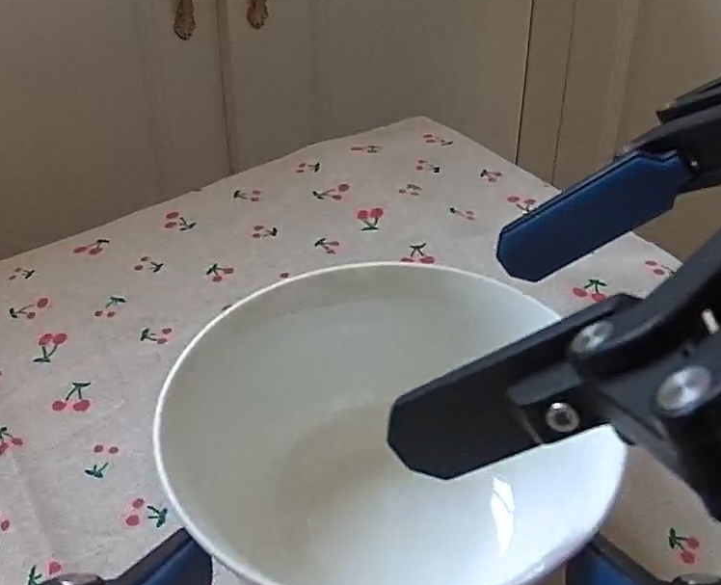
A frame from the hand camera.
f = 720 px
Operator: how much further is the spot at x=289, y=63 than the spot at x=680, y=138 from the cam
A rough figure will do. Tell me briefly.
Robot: The gap is 447mm.
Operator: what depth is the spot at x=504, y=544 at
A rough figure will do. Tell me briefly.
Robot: Roughly 167mm from the viewpoint.
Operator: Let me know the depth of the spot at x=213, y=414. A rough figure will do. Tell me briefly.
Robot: The depth is 175mm.
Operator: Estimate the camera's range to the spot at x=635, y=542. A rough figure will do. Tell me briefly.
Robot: About 182mm from the camera.
